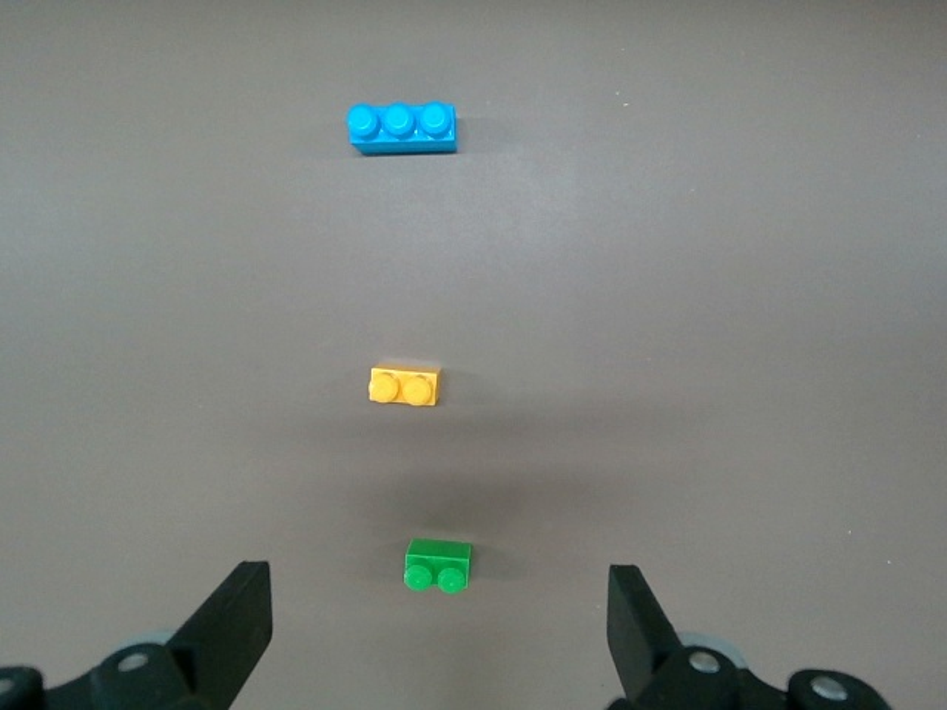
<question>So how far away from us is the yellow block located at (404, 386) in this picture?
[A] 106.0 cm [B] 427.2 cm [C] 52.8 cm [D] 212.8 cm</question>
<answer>[C]</answer>
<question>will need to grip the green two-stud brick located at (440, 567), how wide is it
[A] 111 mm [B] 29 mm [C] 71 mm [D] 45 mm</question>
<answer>[D]</answer>
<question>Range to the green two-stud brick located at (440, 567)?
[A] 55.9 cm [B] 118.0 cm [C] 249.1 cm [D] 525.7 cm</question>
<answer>[A]</answer>
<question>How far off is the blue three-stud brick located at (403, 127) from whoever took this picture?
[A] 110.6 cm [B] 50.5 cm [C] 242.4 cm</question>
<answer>[B]</answer>
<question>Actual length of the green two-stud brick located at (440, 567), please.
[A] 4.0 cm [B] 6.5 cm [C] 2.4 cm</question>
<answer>[B]</answer>
